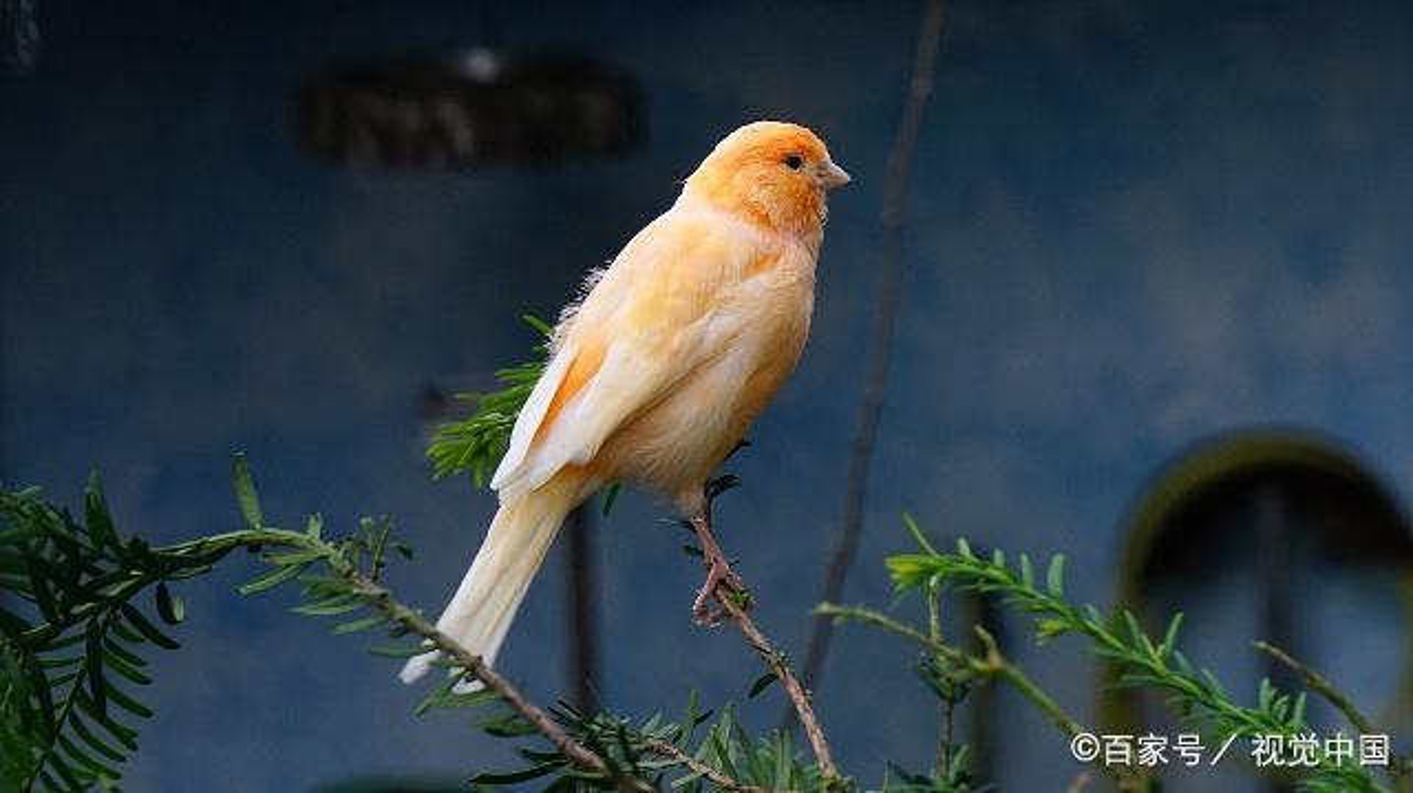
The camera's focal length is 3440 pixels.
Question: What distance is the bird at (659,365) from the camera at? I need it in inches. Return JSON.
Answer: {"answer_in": 26.0}

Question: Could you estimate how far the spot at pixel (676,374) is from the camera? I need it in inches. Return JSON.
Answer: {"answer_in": 26.0}

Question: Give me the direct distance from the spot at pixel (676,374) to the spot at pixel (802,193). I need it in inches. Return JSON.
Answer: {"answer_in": 2.2}

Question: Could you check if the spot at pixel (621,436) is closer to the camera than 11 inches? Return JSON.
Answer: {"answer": false}

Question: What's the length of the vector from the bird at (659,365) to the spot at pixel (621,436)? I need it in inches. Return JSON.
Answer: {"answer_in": 0.6}

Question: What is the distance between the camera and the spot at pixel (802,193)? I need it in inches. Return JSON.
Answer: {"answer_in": 27.3}

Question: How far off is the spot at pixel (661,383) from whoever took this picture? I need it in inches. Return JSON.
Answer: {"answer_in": 26.0}

